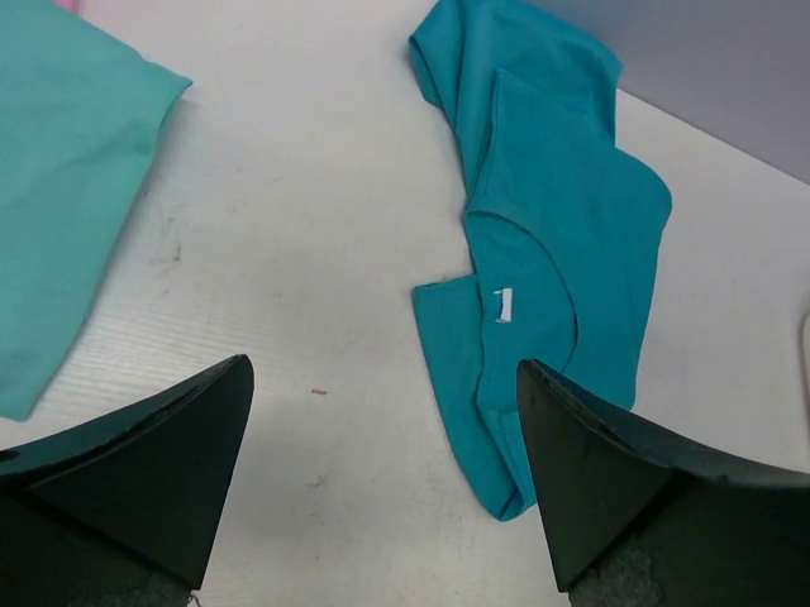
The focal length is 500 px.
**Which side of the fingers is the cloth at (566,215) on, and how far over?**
0.14 meters right to line up with the cloth at (566,215).

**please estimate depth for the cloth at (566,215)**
Its depth is about 0.42 meters.

